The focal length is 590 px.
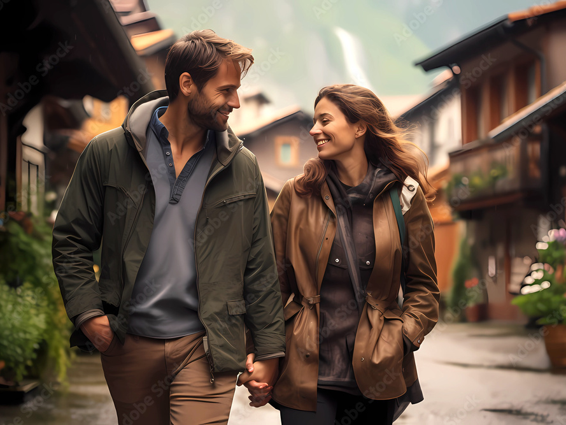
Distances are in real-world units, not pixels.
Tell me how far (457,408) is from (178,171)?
586 centimetres

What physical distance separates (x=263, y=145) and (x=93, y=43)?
6667 millimetres

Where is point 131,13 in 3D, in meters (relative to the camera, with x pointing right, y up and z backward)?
(-2.54, 3.34, -9.95)

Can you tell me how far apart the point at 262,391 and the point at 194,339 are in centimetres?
44

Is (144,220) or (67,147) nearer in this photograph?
(144,220)

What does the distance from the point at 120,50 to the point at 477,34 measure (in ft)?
19.4

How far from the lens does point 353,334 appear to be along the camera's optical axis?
2615mm

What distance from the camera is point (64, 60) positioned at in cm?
707

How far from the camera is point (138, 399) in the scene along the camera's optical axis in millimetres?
2388

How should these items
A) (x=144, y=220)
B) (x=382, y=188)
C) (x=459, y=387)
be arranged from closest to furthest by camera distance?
(x=144, y=220)
(x=382, y=188)
(x=459, y=387)

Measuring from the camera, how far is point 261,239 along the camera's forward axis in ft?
8.41

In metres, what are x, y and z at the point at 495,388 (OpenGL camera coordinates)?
(2.85, -2.35, -7.93)

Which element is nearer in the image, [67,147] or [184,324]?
[184,324]

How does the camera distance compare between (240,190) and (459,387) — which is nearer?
(240,190)

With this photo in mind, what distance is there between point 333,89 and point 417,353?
7.96 meters

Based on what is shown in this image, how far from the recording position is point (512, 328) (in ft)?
28.8

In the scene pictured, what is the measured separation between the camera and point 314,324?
2597mm

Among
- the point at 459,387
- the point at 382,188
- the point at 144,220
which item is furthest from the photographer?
the point at 459,387

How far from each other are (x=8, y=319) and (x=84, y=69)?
3.39m

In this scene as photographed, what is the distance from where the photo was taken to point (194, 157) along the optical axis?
2473mm

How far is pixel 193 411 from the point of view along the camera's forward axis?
231 cm

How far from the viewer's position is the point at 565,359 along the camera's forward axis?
7717 mm

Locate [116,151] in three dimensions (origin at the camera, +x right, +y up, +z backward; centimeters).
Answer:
(-67, 25, -239)
